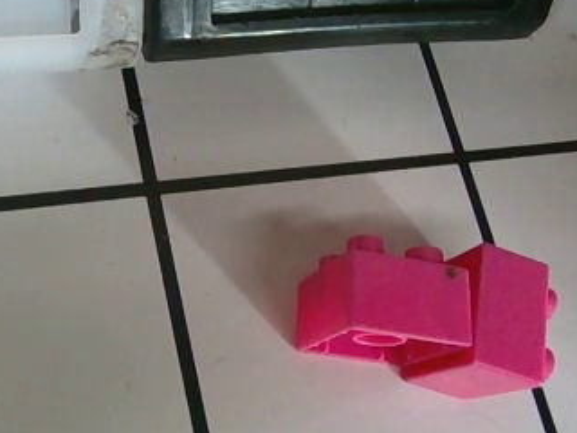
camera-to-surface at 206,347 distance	18 centimetres
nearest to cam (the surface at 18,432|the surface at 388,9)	the surface at 18,432
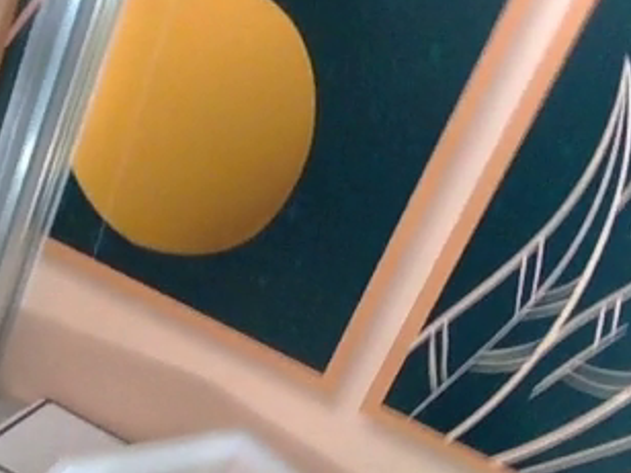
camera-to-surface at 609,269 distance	50 centimetres
